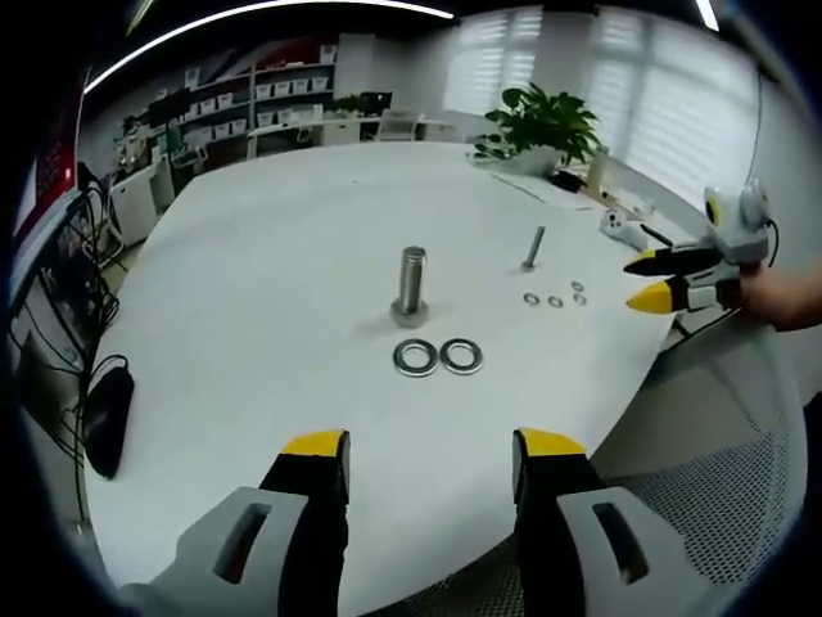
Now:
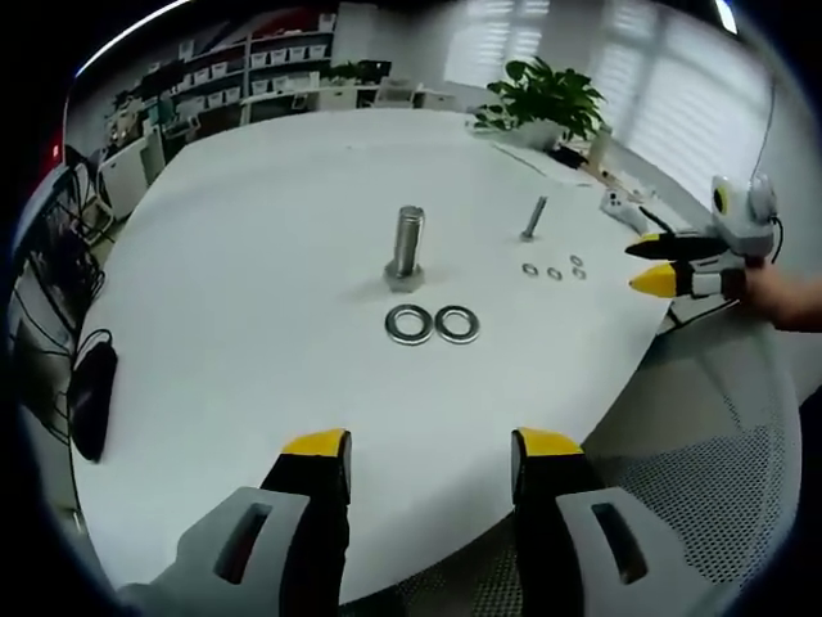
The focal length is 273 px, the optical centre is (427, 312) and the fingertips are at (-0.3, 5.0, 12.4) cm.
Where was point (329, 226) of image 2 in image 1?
[336, 264]
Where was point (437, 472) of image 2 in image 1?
[441, 490]
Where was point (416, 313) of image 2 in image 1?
[422, 346]
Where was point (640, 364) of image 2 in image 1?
[642, 384]
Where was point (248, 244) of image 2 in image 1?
[259, 280]
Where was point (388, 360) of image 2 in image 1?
[395, 392]
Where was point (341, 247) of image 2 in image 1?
[348, 285]
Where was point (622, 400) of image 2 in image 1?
[625, 420]
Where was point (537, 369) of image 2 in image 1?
[539, 395]
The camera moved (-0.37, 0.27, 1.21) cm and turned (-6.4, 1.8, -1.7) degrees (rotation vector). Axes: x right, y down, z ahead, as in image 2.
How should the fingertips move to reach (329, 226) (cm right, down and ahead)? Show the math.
In image 1: (336, 264)
Lens distortion: small
Corrected for the turn = (336, 264) rotated by (6.4, -1.8, 1.7) degrees = (326, 228)
Shift in x = 326 - 329 = -3 px, too small to triangulate
Depth by eye ≈ 27.0 cm
Right of the camera ≈ -10.6 cm
Down from the camera ≈ -9.3 cm
Offset = (right, down, depth) - fingertips = (-10.6, -9.3, 27.0) - (-0.3, 5.0, 12.4) = (-10.3, -14.3, 14.6) cm
Between the fingers? no
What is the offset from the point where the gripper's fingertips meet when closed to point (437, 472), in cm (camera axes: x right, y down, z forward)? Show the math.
In image 1: (441, 490)
Lens distortion: too large to triangulate
Depth by eye ≈ 13.9 cm
Right of the camera ≈ 0.6 cm
Down from the camera ≈ 9.3 cm
Offset = (right, down, depth) - fingertips = (0.6, 9.3, 13.9) - (-0.3, 5.0, 12.4) = (0.9, 4.3, 1.5) cm
Between the fingers? no
